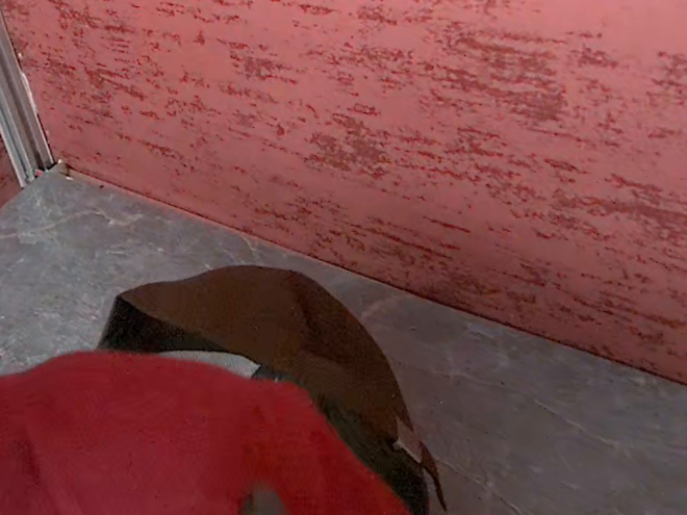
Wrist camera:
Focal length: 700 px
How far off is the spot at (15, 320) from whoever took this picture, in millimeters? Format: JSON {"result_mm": 604}
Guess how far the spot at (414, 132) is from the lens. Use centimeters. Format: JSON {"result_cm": 51.0}
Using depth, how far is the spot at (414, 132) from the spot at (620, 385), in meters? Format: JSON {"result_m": 0.208}
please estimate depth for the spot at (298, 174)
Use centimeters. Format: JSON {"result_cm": 60.0}
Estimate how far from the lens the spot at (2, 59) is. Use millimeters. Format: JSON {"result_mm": 704}
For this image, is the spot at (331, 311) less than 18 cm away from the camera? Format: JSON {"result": false}
